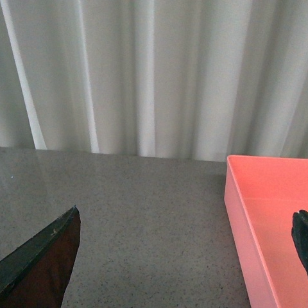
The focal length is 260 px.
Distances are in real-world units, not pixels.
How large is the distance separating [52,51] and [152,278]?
21.46 inches

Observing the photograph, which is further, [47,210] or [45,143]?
[45,143]

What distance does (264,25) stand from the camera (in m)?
0.540

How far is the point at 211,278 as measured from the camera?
382 millimetres

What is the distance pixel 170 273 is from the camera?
392mm

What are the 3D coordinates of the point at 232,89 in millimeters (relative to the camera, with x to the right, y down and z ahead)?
(182, -150, 592)

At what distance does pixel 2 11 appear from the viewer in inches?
22.32

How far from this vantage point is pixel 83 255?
42.4cm

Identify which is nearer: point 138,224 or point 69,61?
point 138,224

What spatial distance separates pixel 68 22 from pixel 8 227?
0.451 metres

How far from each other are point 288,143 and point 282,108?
4.04 inches

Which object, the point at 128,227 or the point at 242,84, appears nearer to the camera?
the point at 128,227

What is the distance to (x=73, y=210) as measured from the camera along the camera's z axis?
0.318 feet

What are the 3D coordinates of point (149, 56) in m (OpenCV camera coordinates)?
(-0.011, -0.217, 0.569)

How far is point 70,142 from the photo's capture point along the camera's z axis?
744 mm

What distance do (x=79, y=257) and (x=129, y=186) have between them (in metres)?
0.207

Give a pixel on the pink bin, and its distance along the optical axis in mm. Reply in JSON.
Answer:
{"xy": [288, 211], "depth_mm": 520}

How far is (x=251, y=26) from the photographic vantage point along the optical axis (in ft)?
1.727
